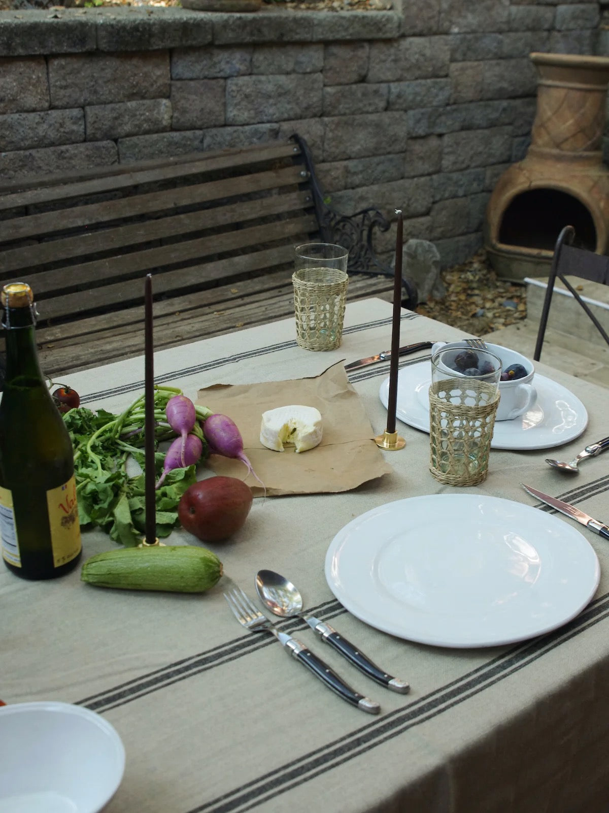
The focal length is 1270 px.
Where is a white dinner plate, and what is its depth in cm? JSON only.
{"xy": [462, 569], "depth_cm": 132.1}
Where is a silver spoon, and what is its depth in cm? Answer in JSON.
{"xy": [292, 606], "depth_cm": 127.3}
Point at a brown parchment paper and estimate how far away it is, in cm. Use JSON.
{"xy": [310, 466], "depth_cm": 152.8}
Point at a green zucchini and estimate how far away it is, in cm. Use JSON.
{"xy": [155, 569], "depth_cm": 128.3}
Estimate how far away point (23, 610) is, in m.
1.27
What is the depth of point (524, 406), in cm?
163.9
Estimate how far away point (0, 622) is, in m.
1.25
